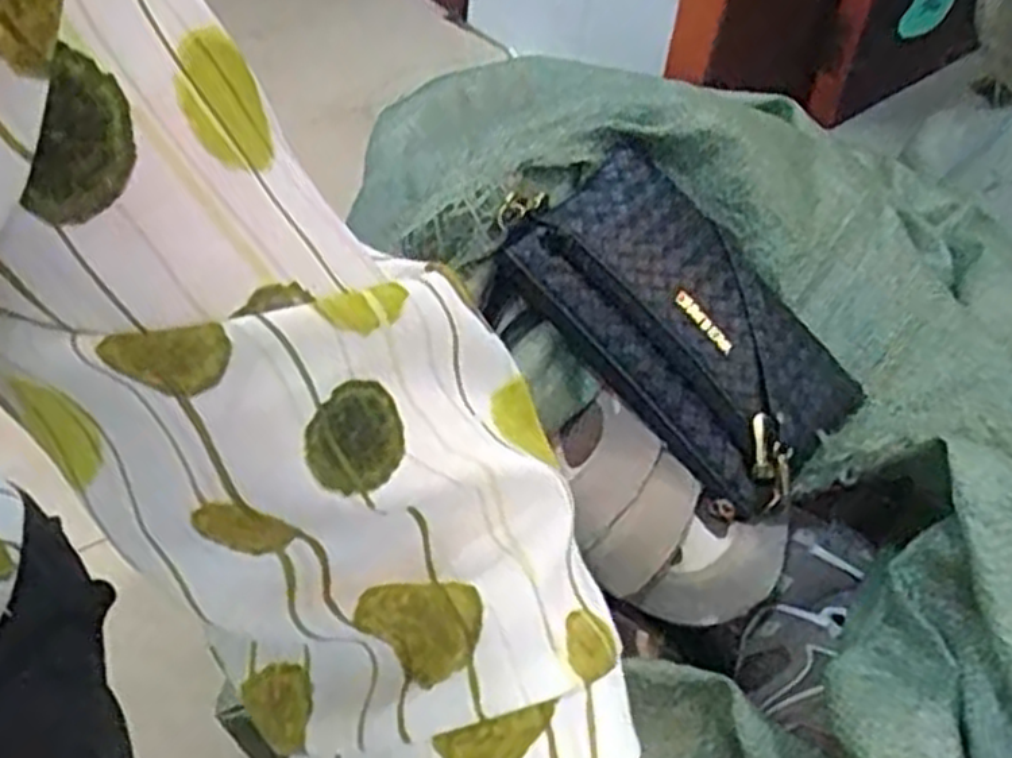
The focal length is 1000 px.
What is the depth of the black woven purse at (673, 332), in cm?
58.1
